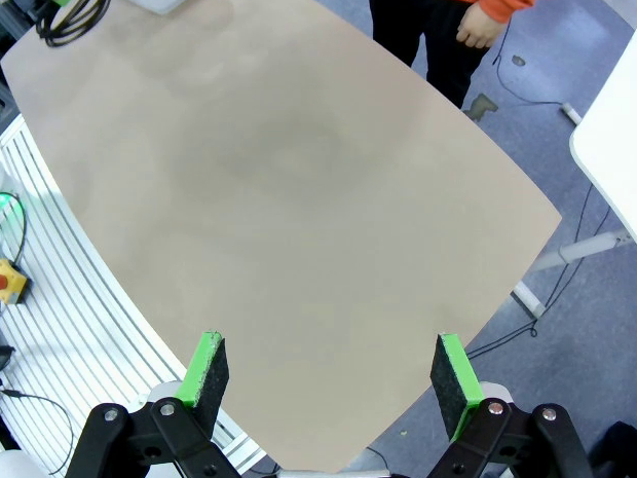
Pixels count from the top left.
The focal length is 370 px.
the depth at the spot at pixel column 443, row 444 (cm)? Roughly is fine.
It's roughly 129 centimetres from the lens.
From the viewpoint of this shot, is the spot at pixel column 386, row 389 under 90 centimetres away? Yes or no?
Yes.
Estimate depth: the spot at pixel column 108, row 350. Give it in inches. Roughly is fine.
The camera is 25 inches from the spot at pixel column 108, row 350.
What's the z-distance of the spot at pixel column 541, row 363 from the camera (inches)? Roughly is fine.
Looks like 53 inches.
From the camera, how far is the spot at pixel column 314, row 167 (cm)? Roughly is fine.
That's 56 centimetres.
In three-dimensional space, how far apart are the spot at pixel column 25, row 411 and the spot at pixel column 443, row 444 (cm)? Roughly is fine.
It comes to 144 centimetres.
